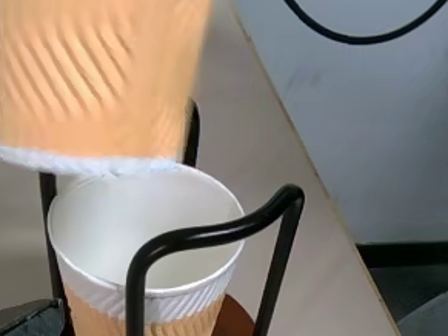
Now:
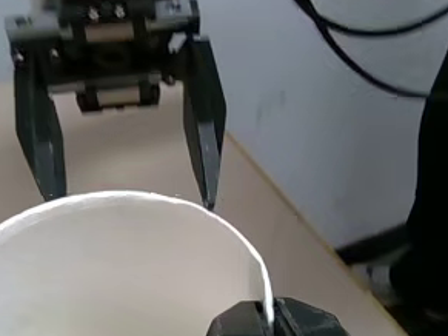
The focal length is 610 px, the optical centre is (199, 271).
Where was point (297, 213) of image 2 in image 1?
[294, 129]
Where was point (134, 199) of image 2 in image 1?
moved
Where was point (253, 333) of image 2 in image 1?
on the gripper
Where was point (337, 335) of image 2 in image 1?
on the gripper
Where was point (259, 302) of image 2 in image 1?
on the gripper
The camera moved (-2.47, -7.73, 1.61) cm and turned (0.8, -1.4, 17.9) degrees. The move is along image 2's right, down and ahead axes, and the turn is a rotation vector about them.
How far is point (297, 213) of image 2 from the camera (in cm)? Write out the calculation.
In image 1: (294, 129)
Lens distortion: small
Corrected for the turn = (294, 129) rotated by (-0.8, 1.4, -17.9) degrees = (262, 113)
Shift in y = 113 − 213 = -100 px
Pixels from centre = 113 − 271 = -158 px
Depth = (focal length × move down − pixels from centre × move ahead) ÷ shift = (610 × (-7.73) − (-158) × 1.61) ÷ (-100) = (-4715.3 − (-254.38)) ÷ (-100) = -4460.92 ÷ (-100) = 44.6 cm
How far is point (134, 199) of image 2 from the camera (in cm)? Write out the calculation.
In image 1: it moved, so can't triangulate
Estimated depth ≈ 10.4 cm
